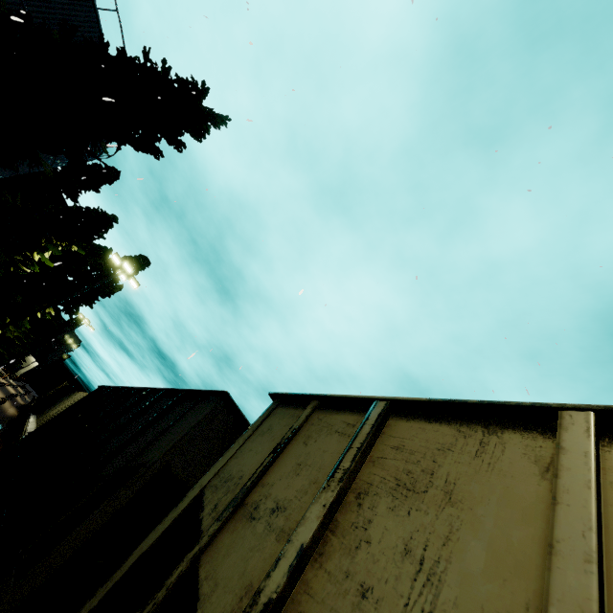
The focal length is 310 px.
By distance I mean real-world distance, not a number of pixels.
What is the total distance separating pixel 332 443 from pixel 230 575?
3.27 feet

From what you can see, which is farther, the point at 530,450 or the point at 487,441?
the point at 487,441

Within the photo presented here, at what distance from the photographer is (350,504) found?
1804 mm

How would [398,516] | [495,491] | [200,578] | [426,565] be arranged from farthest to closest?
1. [200,578]
2. [398,516]
3. [495,491]
4. [426,565]

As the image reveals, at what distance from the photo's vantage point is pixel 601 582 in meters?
1.02

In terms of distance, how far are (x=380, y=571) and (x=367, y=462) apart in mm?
639

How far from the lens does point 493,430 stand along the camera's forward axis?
1748 millimetres

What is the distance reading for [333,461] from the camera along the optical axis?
218 centimetres

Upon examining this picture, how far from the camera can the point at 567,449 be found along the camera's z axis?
4.53 feet

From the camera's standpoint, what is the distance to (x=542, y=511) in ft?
4.25

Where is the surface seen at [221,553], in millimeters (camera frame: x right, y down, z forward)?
(-545, 1585, 1970)

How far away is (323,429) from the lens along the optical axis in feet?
8.42

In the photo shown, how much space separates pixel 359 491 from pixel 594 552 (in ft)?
3.52

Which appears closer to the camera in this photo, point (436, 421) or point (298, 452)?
point (436, 421)

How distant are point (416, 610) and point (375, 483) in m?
0.64

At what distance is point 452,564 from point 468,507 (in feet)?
0.87

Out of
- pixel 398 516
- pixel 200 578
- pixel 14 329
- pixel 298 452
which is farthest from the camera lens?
pixel 14 329

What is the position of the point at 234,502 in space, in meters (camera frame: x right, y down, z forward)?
(-0.54, 1.45, 2.27)

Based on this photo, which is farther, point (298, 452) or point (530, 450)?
point (298, 452)

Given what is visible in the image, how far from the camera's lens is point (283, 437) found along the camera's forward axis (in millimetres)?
2688

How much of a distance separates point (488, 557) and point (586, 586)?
0.33 meters

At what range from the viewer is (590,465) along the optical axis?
128 centimetres

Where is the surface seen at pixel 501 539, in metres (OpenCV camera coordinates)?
(0.82, 0.98, 1.28)
